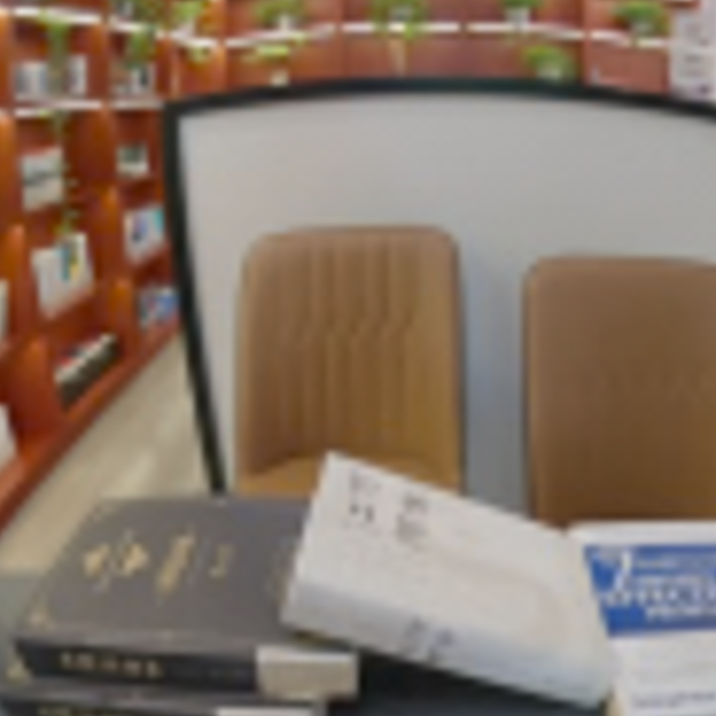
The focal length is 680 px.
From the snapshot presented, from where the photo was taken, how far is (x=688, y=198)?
123.2cm

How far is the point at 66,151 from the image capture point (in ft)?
9.467

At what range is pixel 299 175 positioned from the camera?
1.329 meters

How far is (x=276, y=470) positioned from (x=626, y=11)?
13.397 feet

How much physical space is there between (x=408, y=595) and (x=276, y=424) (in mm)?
927

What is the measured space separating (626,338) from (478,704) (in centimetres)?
70.5

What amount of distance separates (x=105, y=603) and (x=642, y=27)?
4662 millimetres

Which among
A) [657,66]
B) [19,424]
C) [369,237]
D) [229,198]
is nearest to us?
[369,237]

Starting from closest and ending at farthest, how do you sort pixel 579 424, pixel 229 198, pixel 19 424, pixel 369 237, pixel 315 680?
pixel 315 680 → pixel 579 424 → pixel 369 237 → pixel 229 198 → pixel 19 424

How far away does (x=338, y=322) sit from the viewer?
49.36 inches

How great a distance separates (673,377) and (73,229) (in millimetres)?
2823

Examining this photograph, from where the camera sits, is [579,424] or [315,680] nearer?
[315,680]

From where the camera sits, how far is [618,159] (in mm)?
1230

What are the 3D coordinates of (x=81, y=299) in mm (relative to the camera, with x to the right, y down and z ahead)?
(-1217, -318, 2866)

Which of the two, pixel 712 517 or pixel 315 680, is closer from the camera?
pixel 315 680

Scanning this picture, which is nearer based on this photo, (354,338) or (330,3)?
(354,338)

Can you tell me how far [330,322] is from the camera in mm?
1255

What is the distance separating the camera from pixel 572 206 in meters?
1.273

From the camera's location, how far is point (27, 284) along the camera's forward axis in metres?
2.262

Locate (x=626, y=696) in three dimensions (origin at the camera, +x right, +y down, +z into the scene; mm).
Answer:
(163, 197, 350)

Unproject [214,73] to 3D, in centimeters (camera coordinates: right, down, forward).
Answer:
(-97.3, -198.0, 425.6)

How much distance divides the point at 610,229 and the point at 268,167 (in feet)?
2.222

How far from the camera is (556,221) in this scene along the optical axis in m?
1.288
